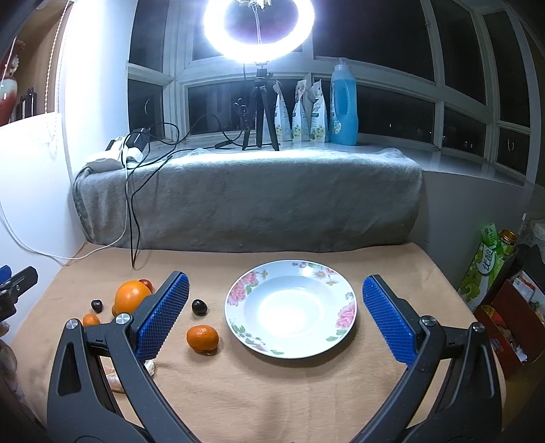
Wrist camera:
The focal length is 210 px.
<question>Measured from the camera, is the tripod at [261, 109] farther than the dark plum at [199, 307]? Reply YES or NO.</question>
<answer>YES.</answer>
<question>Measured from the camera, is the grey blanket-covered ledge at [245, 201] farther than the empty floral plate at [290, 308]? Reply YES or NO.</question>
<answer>YES.</answer>
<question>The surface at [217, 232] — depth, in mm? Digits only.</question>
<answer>403</answer>
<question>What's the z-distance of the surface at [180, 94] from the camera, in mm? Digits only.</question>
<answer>917</answer>
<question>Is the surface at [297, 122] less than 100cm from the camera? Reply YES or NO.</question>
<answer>YES.</answer>
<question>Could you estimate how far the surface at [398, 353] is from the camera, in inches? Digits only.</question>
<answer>2.5</answer>
